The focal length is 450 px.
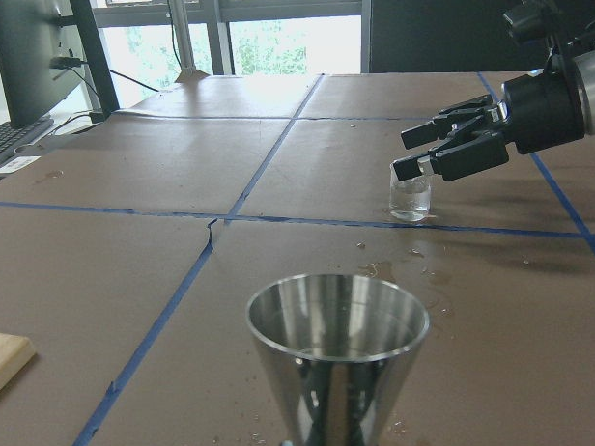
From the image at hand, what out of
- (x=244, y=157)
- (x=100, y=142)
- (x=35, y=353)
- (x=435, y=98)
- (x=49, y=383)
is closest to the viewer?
(x=49, y=383)

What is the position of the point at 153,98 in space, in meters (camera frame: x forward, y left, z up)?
(1.085, 0.348, 0.299)

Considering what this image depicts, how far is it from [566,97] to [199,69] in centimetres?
104.7

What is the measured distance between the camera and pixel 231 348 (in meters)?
0.363

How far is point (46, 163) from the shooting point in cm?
74.4

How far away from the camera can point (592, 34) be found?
385mm

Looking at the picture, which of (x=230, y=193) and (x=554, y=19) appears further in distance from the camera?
(x=230, y=193)

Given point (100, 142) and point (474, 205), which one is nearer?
point (474, 205)

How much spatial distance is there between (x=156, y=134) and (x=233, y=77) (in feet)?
1.537

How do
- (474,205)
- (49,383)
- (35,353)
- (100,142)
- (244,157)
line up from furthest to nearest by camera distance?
1. (100,142)
2. (244,157)
3. (474,205)
4. (35,353)
5. (49,383)

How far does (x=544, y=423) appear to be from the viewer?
11.42 inches

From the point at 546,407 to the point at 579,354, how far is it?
64 mm

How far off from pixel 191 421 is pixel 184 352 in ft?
0.217

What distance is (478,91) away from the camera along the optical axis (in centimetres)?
99.2

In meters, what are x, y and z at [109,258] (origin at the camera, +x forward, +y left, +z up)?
(0.489, 0.204, -0.038)

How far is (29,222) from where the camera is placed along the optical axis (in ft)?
1.868

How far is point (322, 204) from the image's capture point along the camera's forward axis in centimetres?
57.2

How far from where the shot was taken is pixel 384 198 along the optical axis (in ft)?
1.891

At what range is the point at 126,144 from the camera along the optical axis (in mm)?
810

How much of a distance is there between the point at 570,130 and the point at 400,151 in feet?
1.067

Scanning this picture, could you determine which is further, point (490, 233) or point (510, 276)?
point (490, 233)

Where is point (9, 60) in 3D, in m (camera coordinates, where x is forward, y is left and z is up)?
(0.760, 0.489, 0.276)

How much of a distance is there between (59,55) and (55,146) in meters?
0.201
